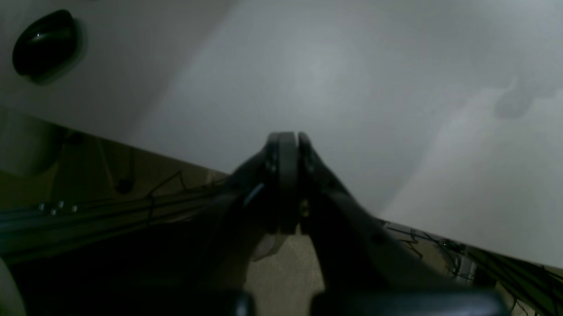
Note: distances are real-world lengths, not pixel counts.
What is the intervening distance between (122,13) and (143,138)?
0.506ft

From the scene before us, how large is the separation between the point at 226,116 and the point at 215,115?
0.012m

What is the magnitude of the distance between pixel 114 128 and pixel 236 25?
0.182 meters

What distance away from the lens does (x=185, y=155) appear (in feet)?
0.820

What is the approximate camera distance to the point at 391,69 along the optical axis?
0.688 ft

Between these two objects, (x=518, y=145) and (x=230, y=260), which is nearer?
(x=230, y=260)

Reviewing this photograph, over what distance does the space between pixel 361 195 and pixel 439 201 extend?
61 mm

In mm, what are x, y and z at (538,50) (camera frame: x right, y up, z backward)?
(195, 85, -180)

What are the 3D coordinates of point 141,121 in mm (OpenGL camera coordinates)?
(-161, 43, -266)

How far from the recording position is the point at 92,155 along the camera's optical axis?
48.22 inches

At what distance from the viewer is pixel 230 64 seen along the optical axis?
0.246 metres

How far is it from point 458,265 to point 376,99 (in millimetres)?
836

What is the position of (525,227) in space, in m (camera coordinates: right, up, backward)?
(0.179, -0.050, -0.176)

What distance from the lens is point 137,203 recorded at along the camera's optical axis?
510 millimetres

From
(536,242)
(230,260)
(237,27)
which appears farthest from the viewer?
(237,27)

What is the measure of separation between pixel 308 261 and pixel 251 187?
3.175 ft

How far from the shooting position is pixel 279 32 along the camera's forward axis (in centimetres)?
23.7

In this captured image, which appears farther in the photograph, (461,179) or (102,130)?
(102,130)

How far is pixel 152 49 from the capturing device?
0.267 metres

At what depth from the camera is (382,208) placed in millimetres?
203

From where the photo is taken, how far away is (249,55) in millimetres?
242

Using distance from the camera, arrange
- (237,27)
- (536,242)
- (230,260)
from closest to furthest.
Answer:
(230,260), (536,242), (237,27)

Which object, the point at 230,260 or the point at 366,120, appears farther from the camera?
the point at 366,120
